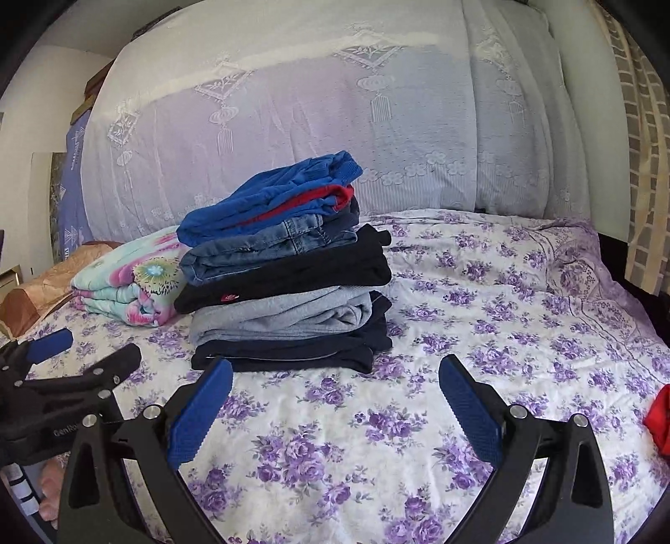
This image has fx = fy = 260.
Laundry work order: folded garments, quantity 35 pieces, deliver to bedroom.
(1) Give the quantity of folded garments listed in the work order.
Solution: The work order lists 35 pieces.
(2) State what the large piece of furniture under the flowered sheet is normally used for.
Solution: It is normally used for sleeping or resting on.
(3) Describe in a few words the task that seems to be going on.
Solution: Folding and stacking clothes
(4) Looking at this photo, what's the depth of the flowered bed sheet at x=502, y=318?
Solution: ~39.7cm.
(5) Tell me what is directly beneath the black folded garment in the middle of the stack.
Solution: A grey folded garment is directly beneath it.
